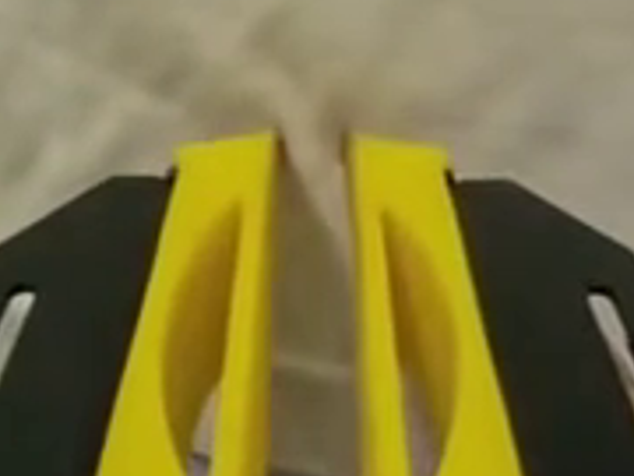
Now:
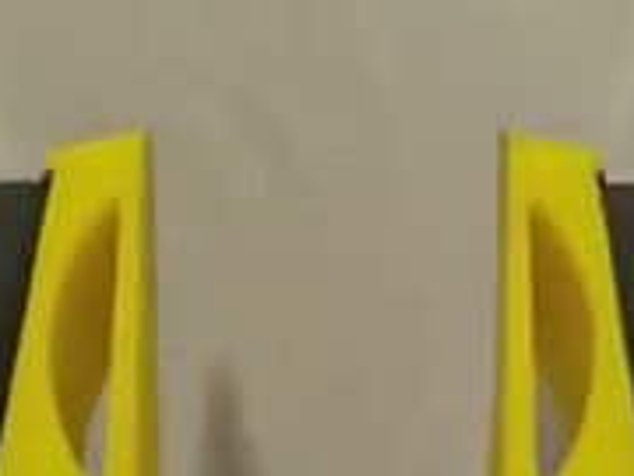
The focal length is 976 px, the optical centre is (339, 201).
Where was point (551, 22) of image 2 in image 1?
out of view
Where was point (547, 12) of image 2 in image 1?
out of view
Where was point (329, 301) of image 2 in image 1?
out of view
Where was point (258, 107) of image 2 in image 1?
out of view
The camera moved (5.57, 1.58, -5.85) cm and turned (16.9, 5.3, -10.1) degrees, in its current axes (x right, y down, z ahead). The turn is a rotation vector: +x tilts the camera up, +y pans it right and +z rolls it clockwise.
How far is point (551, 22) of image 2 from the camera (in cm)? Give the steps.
Match in image 1: out of view, so can't triangulate
Depth by eye ≈ 27.3 cm
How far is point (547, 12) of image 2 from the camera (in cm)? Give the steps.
Match in image 1: out of view, so can't triangulate
Depth by eye ≈ 27.4 cm
